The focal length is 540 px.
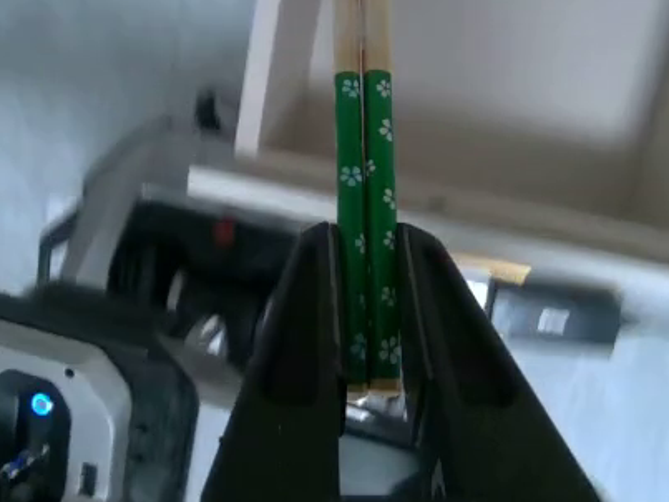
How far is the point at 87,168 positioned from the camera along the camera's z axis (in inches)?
38.33

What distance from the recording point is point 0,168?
1.01 metres

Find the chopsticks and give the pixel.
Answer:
(362,107)

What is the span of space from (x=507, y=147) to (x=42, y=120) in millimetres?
833

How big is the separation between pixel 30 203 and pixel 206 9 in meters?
0.51

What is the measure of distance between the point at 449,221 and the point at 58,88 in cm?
83.4

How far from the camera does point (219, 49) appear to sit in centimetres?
86.2

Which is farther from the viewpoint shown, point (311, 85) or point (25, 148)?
point (25, 148)

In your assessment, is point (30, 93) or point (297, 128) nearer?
point (297, 128)

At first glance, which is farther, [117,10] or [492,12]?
[117,10]

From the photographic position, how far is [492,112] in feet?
1.64

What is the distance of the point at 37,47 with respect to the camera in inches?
36.21

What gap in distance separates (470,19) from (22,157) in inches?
34.15

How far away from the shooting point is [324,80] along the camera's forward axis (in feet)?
1.66

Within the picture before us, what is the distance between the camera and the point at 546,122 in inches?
19.48

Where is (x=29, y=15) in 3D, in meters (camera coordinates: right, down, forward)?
(-0.517, -0.398, 0.903)

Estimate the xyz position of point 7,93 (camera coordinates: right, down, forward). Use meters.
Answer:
(-0.588, -0.282, 0.958)

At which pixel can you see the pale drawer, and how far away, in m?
[546,57], 0.477 m

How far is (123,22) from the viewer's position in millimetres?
876
